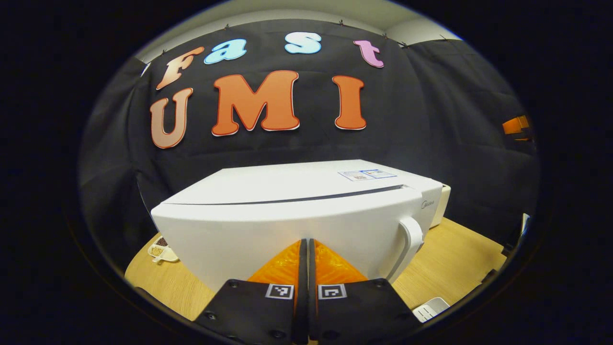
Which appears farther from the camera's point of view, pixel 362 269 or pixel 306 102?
pixel 306 102

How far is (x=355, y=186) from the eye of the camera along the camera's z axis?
18.1 cm

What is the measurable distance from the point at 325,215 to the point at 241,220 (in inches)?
2.95

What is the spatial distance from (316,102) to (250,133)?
0.307m

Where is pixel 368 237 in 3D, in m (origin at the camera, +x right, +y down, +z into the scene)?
(0.066, 0.074, 0.141)

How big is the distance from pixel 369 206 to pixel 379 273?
0.455 ft

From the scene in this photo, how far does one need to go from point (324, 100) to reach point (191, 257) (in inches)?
27.29

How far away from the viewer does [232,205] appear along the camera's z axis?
0.461ft

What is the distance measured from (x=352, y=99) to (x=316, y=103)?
0.179 m

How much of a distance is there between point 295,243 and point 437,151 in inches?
39.20

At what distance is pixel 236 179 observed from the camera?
24.7cm

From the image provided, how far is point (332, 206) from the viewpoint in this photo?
135 millimetres

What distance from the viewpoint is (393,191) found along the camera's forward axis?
0.157 meters

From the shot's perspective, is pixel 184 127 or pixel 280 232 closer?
pixel 280 232

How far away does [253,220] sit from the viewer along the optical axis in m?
0.122

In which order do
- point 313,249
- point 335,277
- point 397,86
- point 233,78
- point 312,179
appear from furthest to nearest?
point 397,86 > point 233,78 > point 312,179 > point 313,249 > point 335,277

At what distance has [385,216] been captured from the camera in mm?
139

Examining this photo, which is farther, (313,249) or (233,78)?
(233,78)

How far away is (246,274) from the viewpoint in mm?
136

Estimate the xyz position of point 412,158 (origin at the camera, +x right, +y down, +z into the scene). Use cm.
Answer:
(58.6, -10.7, 70.1)

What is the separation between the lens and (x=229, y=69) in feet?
1.497

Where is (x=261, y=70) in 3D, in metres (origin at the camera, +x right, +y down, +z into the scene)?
(-0.192, -0.511, 0.486)

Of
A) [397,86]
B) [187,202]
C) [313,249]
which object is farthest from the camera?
[397,86]
